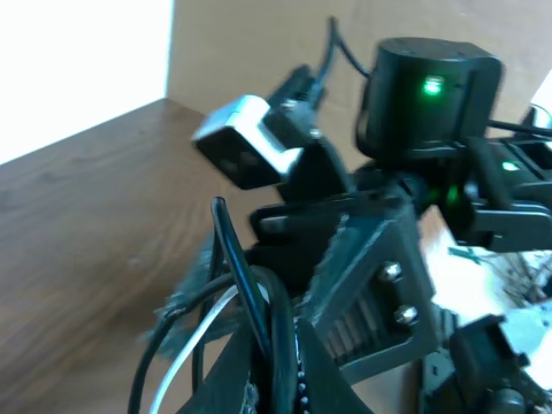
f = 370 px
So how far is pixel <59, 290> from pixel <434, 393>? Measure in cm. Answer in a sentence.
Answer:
The distance is about 48.7 centimeters.
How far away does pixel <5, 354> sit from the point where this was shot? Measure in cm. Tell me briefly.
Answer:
About 39.2 centimeters.
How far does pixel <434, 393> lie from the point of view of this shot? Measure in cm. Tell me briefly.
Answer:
Roughly 45.8 centimeters.
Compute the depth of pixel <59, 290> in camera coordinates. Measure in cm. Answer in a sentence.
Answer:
I'd estimate 47.0 centimeters.
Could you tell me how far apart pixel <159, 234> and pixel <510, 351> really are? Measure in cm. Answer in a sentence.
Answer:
I get 49.1 centimeters.
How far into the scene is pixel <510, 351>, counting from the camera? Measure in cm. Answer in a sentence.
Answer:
It's about 36.1 centimeters away.
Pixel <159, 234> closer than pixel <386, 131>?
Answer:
no
